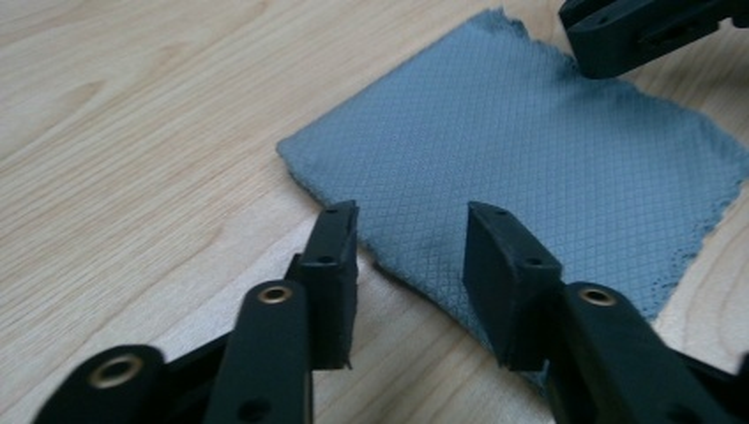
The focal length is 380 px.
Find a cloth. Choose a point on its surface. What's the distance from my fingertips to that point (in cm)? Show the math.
Where the fingertips would meet: pixel (407, 237), depth ~ 11.4 cm
Cloth: pixel (484, 126), depth ~ 14.4 cm
Forward = object depth - fingertip depth = 14.4 - 11.4 = 3.0 cm
Right of the fingertips ~ 3.2 cm
Down from the fingertips ~ -4.0 cm
Straight-line distance = sqrt(forward**2 + right**2 + down**2) = sqrt(3.0**2 + 3.2**2 + (-4.0)**2) = 5.9 cm
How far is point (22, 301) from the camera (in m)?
0.111
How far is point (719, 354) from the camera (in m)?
0.105
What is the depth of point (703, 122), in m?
0.144
